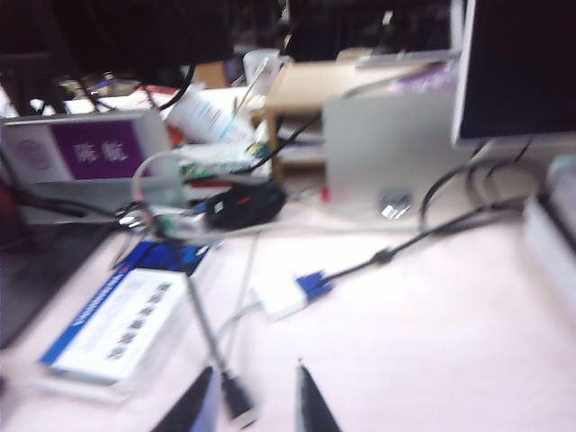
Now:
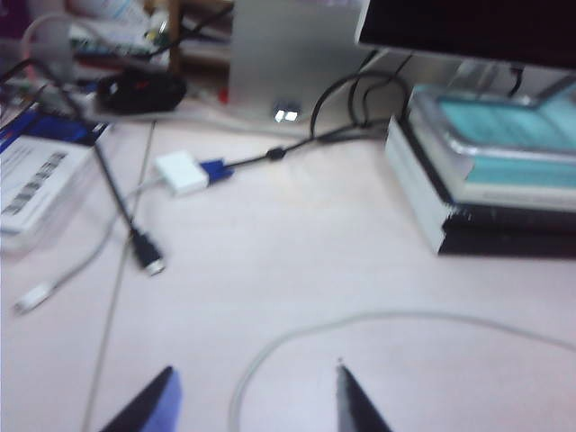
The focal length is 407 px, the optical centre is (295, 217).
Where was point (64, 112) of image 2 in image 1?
[175, 236]
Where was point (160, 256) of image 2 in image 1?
[251, 406]
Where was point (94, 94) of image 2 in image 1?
[201, 215]
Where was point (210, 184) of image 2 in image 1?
[309, 303]
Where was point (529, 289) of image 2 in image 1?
out of view
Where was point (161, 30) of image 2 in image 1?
[261, 143]
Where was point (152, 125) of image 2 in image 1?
[255, 237]
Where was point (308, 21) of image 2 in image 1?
[404, 109]
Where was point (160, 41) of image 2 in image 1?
[260, 154]
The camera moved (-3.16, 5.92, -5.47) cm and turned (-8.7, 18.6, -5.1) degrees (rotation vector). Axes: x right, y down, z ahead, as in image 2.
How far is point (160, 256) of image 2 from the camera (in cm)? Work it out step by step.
In image 1: (251, 406)
Lens distortion: small
Corrected for the turn = (251, 406) rotated by (8.7, -18.6, 5.1) degrees = (99, 339)
Disparity in y = 339 - 256 = 83 px
Pixels from centre = 339 - 217 = 122 px
Depth = (focal length * move down - pixels from centre * move ahead) / disparity = (407 * 5.92 - 122 * (-5.47)) / 83 = (2409.44 - (-667.34)) / 83 = 3076.78 / 83 = 37.1 cm
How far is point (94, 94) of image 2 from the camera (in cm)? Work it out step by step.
In image 1: (201, 215)
Lens distortion: small
Corrected for the turn = (201, 215) rotated by (8.7, -18.6, 5.1) degrees = (45, 131)
Disparity in x = 45 - 94 = -49 px
Pixels from centre = 45 - 295 = -250 px
Depth = (focal length * move right - pixels from centre * move ahead) / disparity = (407 * (-3.16) - (-250) * (-5.47)) / (-49) = (-1286.12 - 1367.5) / (-49) = -2653.62 / (-49) = 54.2 cm
